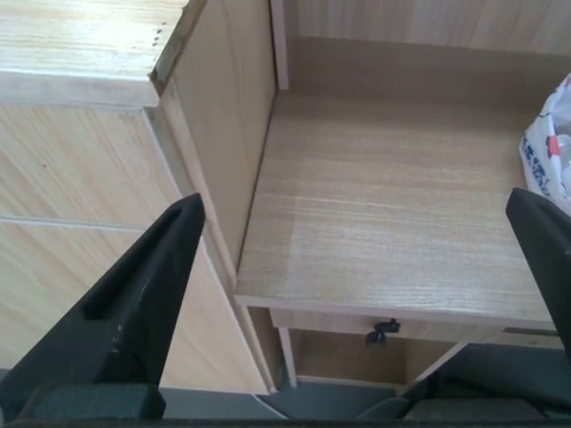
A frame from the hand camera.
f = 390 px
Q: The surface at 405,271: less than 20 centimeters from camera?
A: nope
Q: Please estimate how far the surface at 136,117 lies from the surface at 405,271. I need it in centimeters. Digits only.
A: 31.0
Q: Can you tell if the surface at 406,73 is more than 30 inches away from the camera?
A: nope
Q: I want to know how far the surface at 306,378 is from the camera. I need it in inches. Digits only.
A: 37.0
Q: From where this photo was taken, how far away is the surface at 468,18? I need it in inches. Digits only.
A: 23.6
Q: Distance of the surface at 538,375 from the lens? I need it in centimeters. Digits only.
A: 100.2
